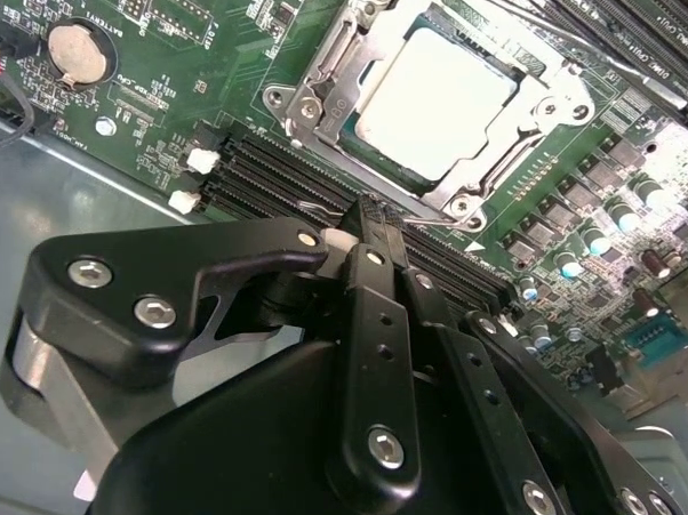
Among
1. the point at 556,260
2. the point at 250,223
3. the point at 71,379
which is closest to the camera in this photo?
the point at 71,379

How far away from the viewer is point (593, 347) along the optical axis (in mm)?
227

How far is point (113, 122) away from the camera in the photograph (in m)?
0.174

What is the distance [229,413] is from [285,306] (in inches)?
1.80

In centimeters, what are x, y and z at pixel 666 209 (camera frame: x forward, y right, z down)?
(18.0, 12.9, -1.9)

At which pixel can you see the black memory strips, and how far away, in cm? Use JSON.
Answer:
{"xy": [263, 174], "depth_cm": 17.8}

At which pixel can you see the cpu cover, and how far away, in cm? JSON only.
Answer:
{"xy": [321, 75], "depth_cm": 15.4}

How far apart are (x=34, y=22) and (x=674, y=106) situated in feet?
0.734

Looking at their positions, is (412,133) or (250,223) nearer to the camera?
(250,223)

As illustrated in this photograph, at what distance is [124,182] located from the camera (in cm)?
18.5

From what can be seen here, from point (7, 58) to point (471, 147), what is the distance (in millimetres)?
173

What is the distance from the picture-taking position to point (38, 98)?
171 mm

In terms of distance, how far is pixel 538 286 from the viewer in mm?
206

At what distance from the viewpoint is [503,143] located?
16.4 cm

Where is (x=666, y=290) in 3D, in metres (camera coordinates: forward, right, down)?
(0.199, 0.142, 0.015)

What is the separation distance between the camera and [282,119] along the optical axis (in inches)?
6.58

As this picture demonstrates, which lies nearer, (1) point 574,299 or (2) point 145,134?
(2) point 145,134

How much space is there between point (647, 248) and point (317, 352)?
6.76 inches

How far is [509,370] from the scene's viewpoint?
10.6cm
